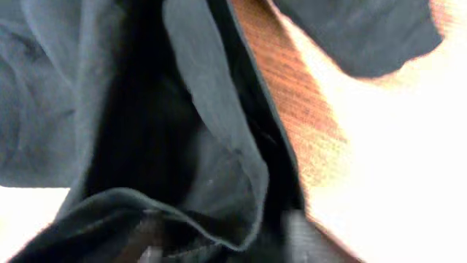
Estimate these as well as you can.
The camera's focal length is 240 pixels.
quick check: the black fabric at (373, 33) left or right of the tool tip right
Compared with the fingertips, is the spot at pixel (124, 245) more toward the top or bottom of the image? bottom
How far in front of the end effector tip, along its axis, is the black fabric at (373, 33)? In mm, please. 50 millimeters
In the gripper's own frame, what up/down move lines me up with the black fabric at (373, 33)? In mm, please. up by 67 millimeters
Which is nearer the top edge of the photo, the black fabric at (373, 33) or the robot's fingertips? the black fabric at (373, 33)
